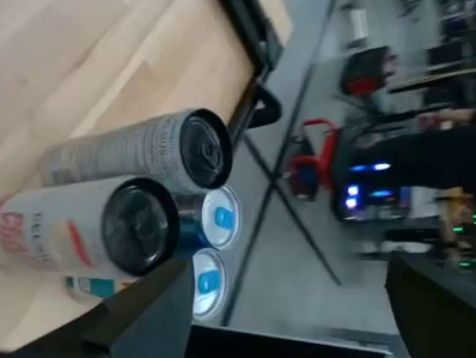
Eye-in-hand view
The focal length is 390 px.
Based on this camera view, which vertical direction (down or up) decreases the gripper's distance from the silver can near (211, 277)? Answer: down
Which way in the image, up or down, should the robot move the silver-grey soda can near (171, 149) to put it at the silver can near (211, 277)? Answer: down
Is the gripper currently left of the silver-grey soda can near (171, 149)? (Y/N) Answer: N
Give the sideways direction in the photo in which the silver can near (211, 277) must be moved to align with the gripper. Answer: right
